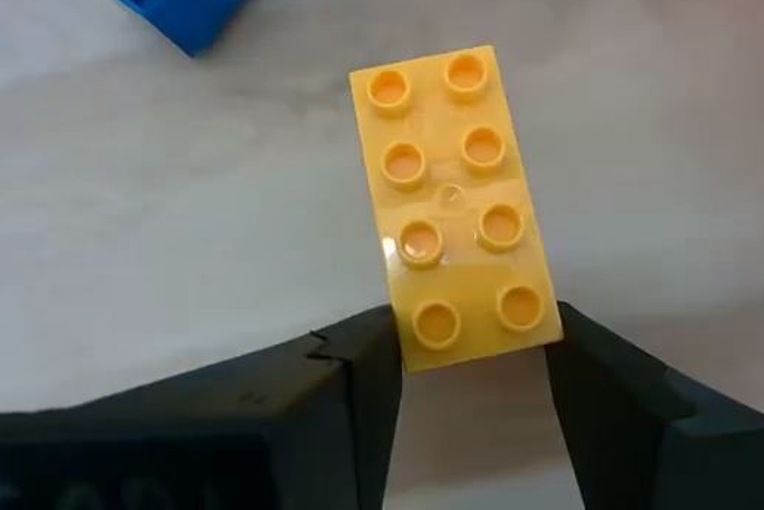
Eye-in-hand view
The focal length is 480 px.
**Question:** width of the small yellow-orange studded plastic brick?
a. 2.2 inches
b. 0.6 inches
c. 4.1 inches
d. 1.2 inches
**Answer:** d. 1.2 inches

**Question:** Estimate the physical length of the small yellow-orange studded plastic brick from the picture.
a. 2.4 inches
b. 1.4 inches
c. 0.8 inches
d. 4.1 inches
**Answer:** a. 2.4 inches

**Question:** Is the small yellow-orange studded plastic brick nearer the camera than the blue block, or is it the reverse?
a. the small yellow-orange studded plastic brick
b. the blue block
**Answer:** a. the small yellow-orange studded plastic brick

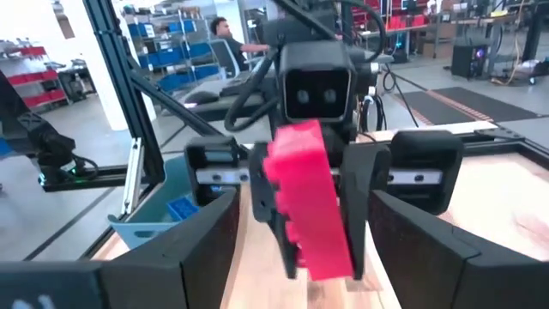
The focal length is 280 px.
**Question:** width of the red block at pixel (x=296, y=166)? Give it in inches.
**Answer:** 0.9 inches

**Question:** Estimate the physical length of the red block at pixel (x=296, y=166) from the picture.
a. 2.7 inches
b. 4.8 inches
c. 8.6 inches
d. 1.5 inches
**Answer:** a. 2.7 inches

